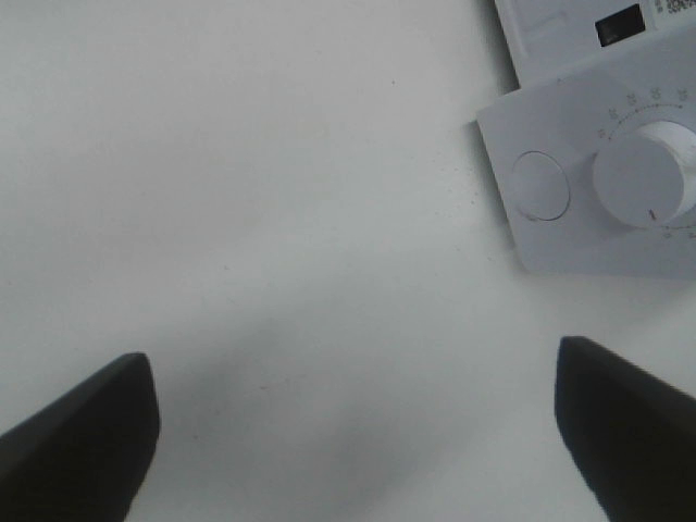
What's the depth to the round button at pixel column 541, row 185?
Its depth is about 0.252 metres.

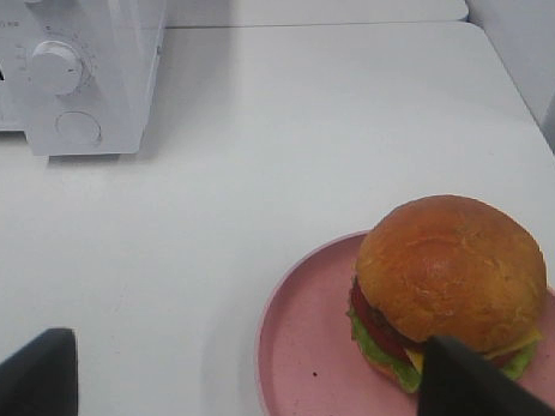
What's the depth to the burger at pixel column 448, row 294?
Its depth is about 0.326 metres.

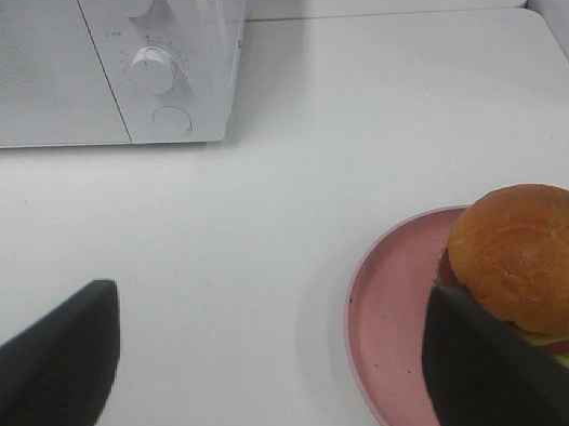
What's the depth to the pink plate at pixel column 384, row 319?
Its depth is about 0.396 metres.

